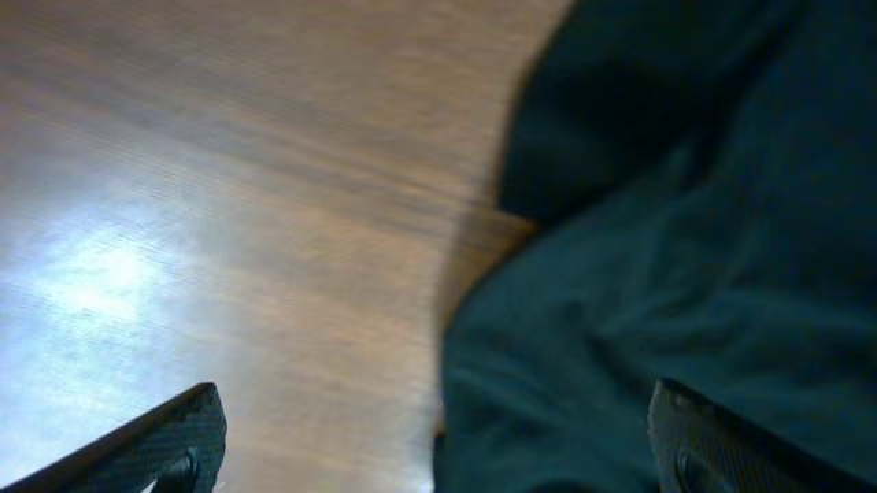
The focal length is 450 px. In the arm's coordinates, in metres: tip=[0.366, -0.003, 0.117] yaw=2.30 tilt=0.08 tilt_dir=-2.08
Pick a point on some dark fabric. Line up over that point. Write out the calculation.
Dark fabric: pixel (689, 175)
Where the gripper would land: (446, 218)
Gap right in the image ≈ 0.110 m
Gap up in the image ≈ 0.022 m
Image right, in the arm's axes = (cos(yaw), sin(yaw)) = (cos(2.30), sin(2.30)) = (-0.666, 0.746)
Image up, in the arm's axes = (-sin(yaw), cos(yaw)) = (-0.746, -0.666)
Move = gap right × image right + gap up × image up = 0.110 × (-0.666, 0.746) + 0.022 × (-0.746, -0.666) = (-0.090, 0.067) m
Target = tip + move = (0.366, -0.003) + (-0.090, 0.067) = (0.276, 0.064) m
Distance to move = √((-0.090)² + 0.067²) = 0.112 m
Lined up already (within 0.02 m)? 0.112 ≥ 0.02, so no
